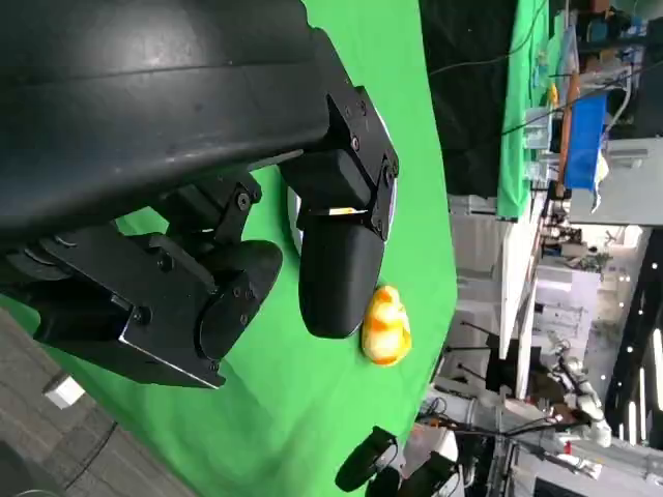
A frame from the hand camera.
In camera coordinates, the spot at pixel x=457, y=364 has a depth of 3535 mm.
Looking at the spot at pixel x=463, y=87 and the spot at pixel x=291, y=372, the camera sits closer to the spot at pixel x=291, y=372.
Measured from the camera, the spot at pixel x=572, y=145 is 1054 mm away.
The distance of the spot at pixel x=494, y=288 from the spot at pixel x=572, y=145 is about 489 mm.
The spot at pixel x=494, y=288 sits deeper in the scene than the spot at pixel x=251, y=413, by 975 mm.
The z-distance from the camera to the spot at pixel x=263, y=393 is 354 mm.
